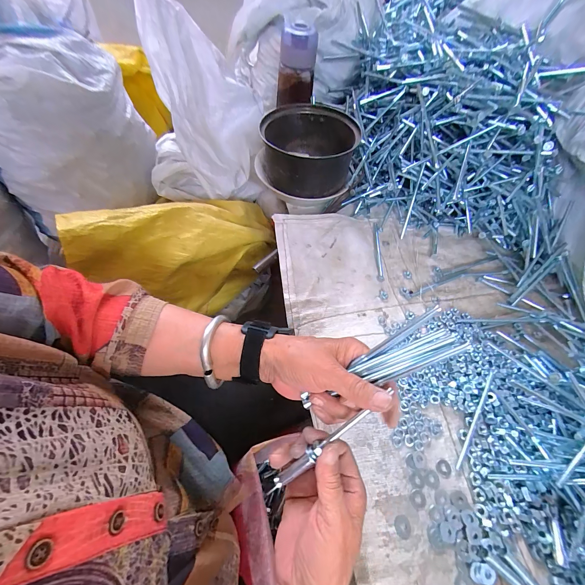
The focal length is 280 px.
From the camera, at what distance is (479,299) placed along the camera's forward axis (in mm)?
478

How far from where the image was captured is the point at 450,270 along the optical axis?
0.499m

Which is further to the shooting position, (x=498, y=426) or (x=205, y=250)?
(x=205, y=250)

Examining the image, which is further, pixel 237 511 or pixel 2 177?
pixel 2 177

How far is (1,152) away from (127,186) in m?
0.157

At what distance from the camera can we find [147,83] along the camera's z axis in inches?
24.33

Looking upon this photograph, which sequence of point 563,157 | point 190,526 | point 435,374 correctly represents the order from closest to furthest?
point 190,526 < point 435,374 < point 563,157

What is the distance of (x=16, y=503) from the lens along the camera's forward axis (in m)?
0.157

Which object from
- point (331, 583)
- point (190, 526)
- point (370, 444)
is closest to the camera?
point (331, 583)

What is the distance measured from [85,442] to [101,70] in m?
0.510

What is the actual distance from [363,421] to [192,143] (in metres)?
0.533

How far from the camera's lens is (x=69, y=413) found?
215 millimetres

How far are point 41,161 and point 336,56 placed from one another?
20.26 inches

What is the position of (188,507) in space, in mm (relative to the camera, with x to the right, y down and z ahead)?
(-106, 219, 283)

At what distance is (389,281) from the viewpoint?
484 mm

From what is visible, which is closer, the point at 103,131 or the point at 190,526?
the point at 190,526

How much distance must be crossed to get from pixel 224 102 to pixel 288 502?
61.1 cm

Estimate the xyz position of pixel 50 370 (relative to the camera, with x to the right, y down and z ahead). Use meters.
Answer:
(-0.203, 0.065, 0.233)

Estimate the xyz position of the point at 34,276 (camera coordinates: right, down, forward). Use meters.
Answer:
(-0.220, -0.014, 0.237)

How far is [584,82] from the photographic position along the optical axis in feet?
1.296

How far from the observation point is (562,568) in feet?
0.956

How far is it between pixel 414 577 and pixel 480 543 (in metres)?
0.081

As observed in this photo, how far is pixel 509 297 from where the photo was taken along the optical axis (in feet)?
1.544
